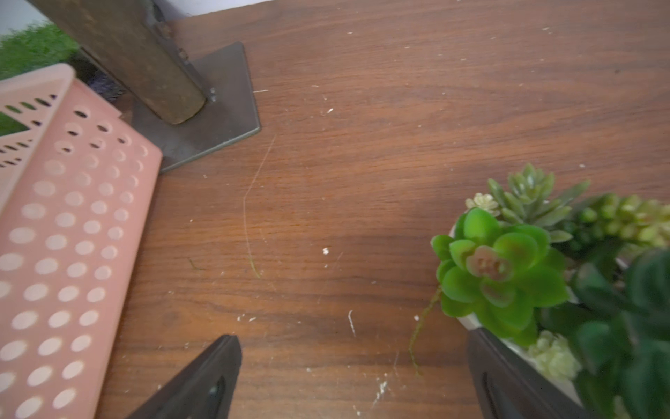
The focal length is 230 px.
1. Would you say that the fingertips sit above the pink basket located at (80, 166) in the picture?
no
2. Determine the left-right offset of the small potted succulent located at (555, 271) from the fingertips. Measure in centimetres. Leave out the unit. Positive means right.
+8.7
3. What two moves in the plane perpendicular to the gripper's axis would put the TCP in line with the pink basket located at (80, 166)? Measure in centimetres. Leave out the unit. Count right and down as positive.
-20.0, -3.7
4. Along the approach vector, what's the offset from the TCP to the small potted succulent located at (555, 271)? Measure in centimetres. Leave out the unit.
1.4
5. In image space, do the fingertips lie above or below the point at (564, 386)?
above
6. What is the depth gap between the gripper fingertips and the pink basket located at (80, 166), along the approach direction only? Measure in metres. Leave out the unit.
0.108
